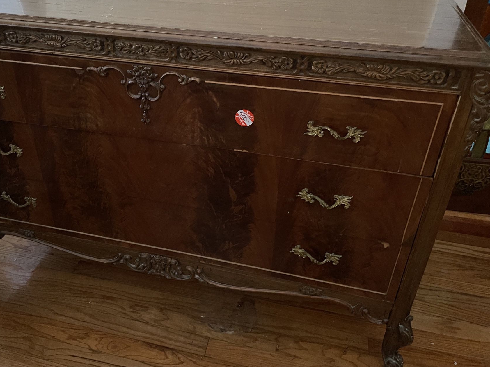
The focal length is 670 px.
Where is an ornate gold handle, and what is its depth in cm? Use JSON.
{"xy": [335, 134], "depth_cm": 120.3}
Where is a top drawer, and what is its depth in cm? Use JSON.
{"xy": [193, 104], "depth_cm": 125.9}
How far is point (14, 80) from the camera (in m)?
1.335
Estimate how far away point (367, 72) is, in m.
1.144
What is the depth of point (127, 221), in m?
1.473
